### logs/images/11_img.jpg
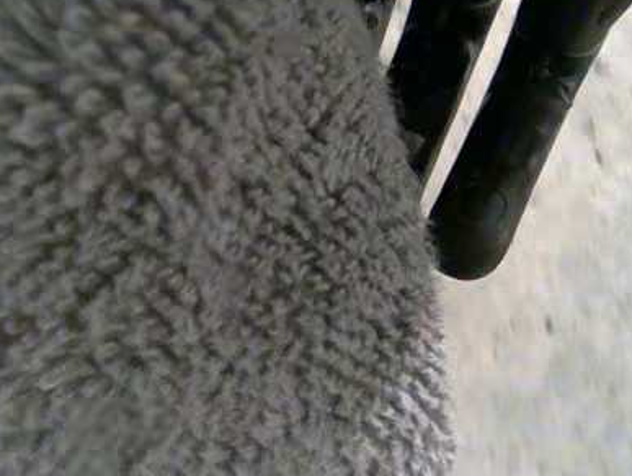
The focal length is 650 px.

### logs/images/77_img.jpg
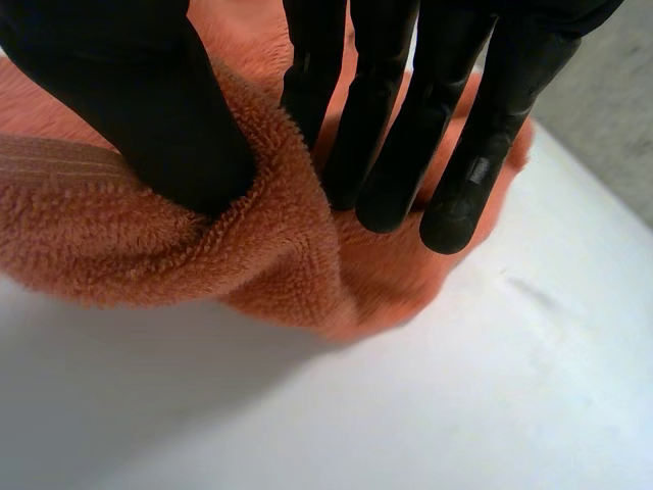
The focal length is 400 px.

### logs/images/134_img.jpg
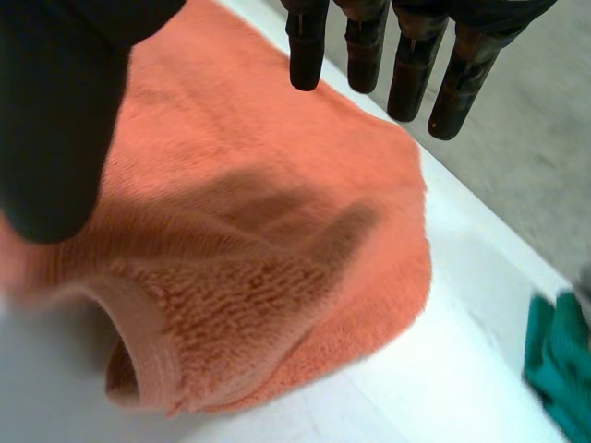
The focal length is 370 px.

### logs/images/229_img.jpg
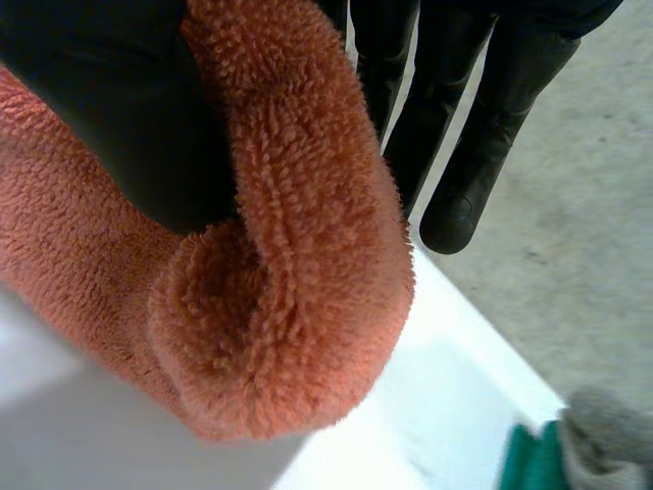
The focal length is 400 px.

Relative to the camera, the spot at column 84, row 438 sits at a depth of 5.0 inches.
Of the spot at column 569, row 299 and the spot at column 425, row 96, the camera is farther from the spot at column 569, row 299.
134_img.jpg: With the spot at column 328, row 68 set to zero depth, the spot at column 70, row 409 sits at -20.4 inches.
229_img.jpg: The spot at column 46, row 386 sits 5.1 inches from the camera.
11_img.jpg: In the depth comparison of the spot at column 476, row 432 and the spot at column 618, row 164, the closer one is the spot at column 476, row 432.
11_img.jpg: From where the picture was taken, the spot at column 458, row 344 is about 18.4 inches away.
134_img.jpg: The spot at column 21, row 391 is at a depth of 4.1 inches.
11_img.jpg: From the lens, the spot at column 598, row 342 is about 18.8 inches away.
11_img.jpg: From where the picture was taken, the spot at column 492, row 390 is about 18.1 inches away.
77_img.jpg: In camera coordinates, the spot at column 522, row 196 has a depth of 14.0 inches.
